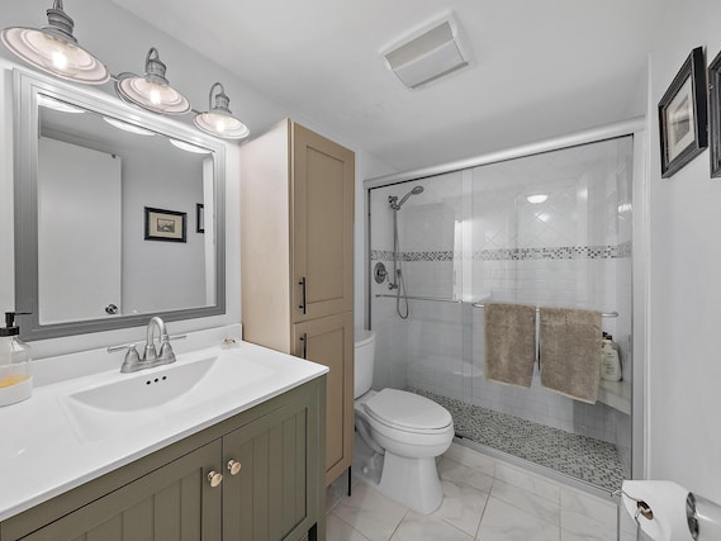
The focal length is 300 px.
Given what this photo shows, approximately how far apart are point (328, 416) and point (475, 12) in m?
1.79

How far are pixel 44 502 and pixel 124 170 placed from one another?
1.05m

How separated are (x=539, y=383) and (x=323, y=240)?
189 centimetres

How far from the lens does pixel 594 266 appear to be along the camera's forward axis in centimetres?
200

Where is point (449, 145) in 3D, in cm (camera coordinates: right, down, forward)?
(67, -97, 238)

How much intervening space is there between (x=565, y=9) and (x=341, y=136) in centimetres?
132

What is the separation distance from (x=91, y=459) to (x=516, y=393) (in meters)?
2.51

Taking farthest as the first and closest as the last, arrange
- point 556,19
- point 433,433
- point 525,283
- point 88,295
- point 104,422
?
point 525,283 > point 433,433 > point 556,19 > point 88,295 > point 104,422

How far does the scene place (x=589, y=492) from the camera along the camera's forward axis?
1711 mm

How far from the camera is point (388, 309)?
2.52 metres

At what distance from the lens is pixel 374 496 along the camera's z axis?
5.37 feet

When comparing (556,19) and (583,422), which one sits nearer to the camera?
(556,19)

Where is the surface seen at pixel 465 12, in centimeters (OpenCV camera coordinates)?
(39, -97, 116)

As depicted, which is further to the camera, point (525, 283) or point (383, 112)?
point (525, 283)

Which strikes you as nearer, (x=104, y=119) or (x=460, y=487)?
(x=104, y=119)

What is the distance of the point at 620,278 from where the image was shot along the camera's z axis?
185cm

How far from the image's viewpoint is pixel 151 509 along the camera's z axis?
653mm

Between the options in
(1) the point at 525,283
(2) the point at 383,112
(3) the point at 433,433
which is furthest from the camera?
(1) the point at 525,283

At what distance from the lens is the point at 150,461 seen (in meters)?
0.65

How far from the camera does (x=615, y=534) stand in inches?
57.6

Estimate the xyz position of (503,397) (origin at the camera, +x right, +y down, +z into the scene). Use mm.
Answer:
(1074, 961, 2362)

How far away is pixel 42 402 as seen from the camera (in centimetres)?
79

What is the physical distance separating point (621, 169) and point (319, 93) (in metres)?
1.71
